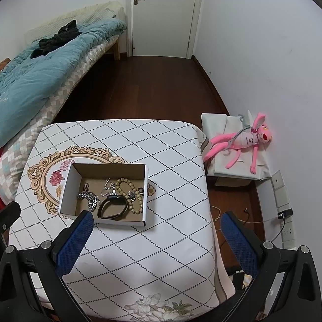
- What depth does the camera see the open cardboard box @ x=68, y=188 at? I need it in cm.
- I'd say 29.2 centimeters.
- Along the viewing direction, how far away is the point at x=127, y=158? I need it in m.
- It's about 0.409 meters away.
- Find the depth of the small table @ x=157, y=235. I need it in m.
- Approximately 0.310 meters.
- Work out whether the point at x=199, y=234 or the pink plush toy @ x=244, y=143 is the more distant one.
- The pink plush toy @ x=244, y=143 is further away.
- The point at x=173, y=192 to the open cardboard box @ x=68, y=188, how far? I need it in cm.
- My estimate is 24.9 centimeters.
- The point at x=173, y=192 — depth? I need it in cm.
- I'd say 36.8 centimeters.
